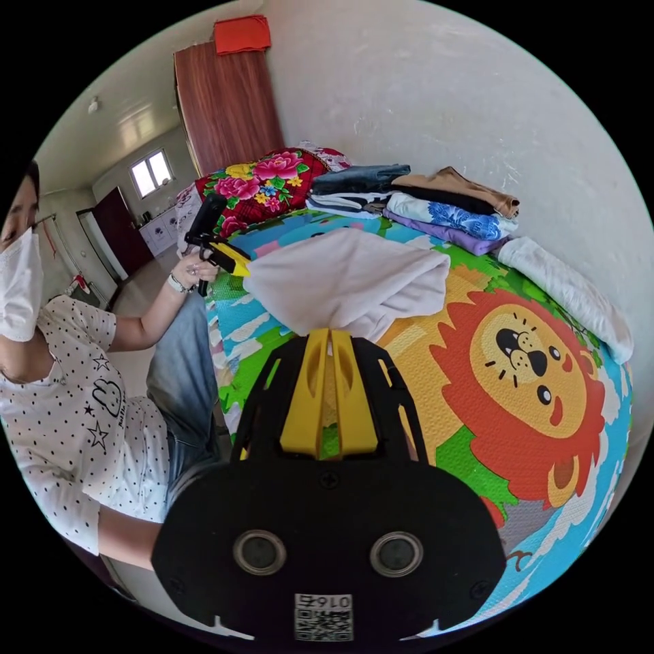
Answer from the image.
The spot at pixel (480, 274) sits 36 cm from the camera.
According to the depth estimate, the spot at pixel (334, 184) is 65 cm from the camera.
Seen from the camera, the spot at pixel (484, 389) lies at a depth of 20 cm.
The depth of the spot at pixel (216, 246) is 30 cm.
